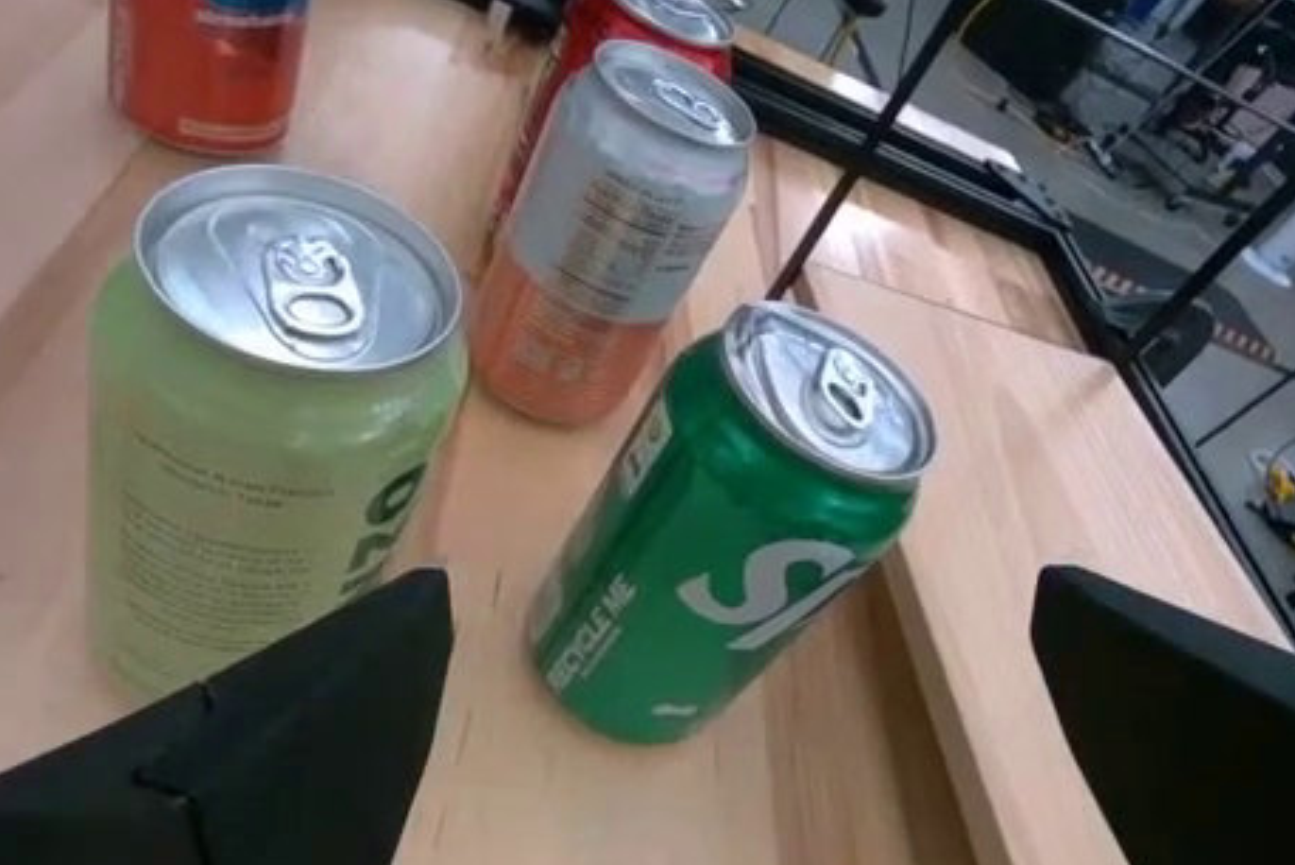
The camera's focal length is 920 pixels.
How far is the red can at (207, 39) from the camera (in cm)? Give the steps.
Physical size ≈ 6.6 cm
Edges: (112, 37), (302, 41)
Apparent size = √((302 − 112)² + (41 − 37)²) = 190 px
Distance = focal length × physical size / apparent size = 920 × 6.6 / 190 = 32.0 cm
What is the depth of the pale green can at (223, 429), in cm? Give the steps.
Physical size ≈ 6.2 cm
Edges: (93, 427), (444, 433)
Apparent size = √((444 − 93)² + (433 − 427)²) = 351 px
Distance = focal length × physical size / apparent size = 920 × 6.2 / 351 = 16.3 cm
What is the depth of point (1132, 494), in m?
0.397
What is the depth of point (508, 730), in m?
0.254
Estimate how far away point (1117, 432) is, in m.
0.434
